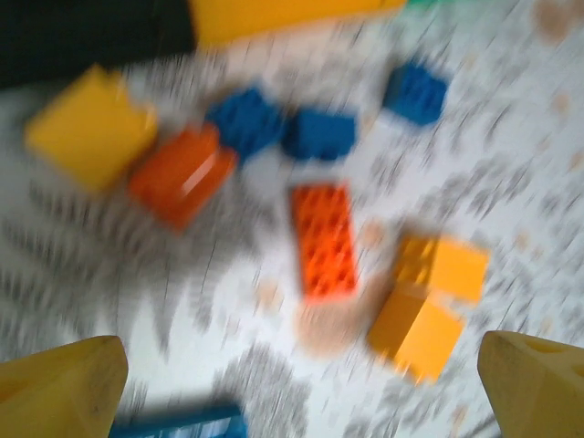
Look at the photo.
Input: My fingers vs the yellow lego located at <92, 132>: how far apart, left to right? No need to be exact.
Output: left by 0.08m
Input: Is the gripper pointing at the red-orange lego located at <192, 166> tightly enough, meaning within 0.02m? True or false?
Output: false
Input: whats the distance gripper tips -> the blue lego located at <414, 93>
No need to be exact.
Output: 0.17m
Input: Estimate how much forward motion is left before the fingertips draw even with the yellow lego located at <92, 132>. No need to be exact.
Output: 0.07m
Input: Ignoring left-right and up-down, how far ahead of the fingers along the gripper's pointing direction is the red-orange lego located at <192, 166>? No need to be exact.
Output: 0.08m
Input: how about the yellow lego located at <92, 132>, up or down from the tool axis in the gripper cam?
Output: up
